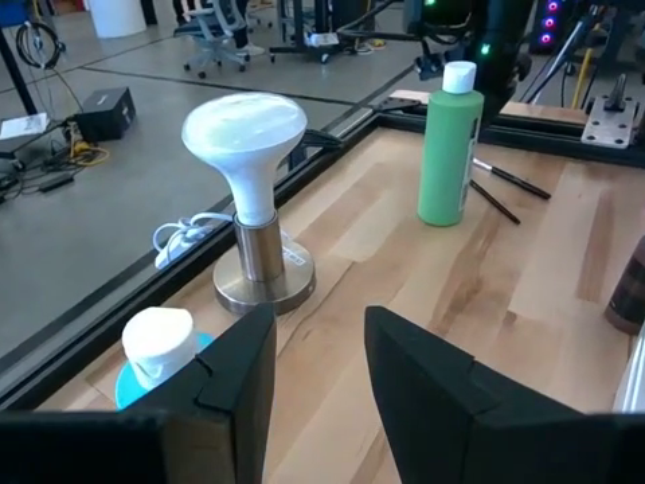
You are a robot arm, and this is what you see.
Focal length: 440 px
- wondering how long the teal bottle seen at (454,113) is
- 16.2 cm.
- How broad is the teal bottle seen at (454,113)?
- 4.6 cm.
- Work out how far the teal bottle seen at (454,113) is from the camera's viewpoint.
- 39.7 cm.
